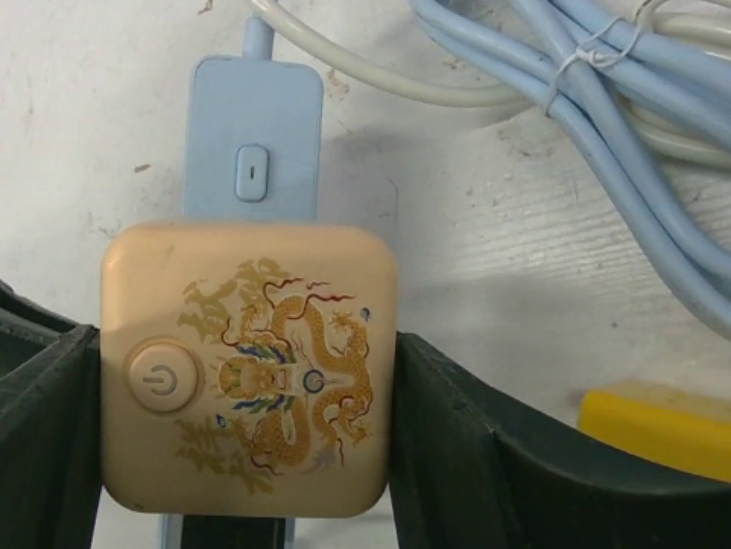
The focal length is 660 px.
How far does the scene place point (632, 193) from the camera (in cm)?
21.2

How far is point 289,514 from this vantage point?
122 mm

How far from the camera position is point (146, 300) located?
0.117 m

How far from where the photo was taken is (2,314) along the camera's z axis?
0.177 m

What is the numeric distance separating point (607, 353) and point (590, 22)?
0.348ft

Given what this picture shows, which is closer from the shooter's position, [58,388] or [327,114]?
[58,388]

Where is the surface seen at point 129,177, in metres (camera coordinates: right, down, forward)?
(-0.133, -0.055, 0.356)

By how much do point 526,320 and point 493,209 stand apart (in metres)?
0.042

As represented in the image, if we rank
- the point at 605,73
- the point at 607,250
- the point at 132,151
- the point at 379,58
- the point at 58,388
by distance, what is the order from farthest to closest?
the point at 132,151 > the point at 379,58 > the point at 607,250 > the point at 605,73 > the point at 58,388

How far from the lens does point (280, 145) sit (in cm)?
19.9

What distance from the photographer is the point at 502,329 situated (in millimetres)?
250

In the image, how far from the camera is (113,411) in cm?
11.6

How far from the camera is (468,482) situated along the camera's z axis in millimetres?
94

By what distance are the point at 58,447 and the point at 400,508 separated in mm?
66

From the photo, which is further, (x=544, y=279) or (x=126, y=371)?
(x=544, y=279)

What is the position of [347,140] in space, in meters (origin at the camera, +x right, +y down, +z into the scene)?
(-0.009, -0.058, 0.287)

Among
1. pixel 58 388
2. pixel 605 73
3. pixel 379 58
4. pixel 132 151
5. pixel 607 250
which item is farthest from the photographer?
pixel 132 151

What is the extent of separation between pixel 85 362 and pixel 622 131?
170 mm

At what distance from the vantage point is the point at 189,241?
11.8 cm

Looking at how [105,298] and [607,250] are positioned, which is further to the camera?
[607,250]

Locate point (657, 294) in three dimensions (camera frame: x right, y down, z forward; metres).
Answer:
(0.091, 0.006, 0.227)

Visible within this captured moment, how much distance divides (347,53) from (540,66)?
0.068m

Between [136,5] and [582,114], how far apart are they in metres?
0.267
